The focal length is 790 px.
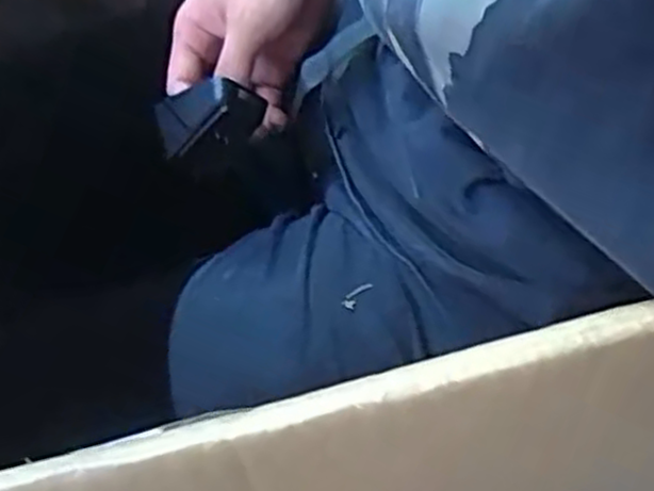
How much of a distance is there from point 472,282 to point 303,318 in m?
0.102

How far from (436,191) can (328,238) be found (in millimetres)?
92

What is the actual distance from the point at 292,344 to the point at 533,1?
0.285 metres

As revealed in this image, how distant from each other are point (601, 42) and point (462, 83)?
0.259 ft

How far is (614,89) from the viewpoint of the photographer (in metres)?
0.179

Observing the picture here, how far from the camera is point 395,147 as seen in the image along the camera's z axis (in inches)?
17.78

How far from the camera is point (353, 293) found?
1.497 feet

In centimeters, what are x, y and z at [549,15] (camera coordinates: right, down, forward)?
(5.2, -5.2, 19.0)

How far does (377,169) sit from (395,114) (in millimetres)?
35

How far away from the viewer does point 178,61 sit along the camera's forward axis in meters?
0.520

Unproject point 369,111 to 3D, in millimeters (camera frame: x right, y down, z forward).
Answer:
(27, -75, 477)

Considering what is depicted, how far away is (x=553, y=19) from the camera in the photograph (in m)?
0.189

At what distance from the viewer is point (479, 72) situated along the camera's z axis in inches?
9.14

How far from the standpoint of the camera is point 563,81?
19.4 cm

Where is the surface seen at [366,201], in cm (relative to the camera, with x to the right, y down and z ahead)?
(2.5, -2.4, 47.3)

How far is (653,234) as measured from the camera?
0.185 meters

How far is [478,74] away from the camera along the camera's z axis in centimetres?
23.3
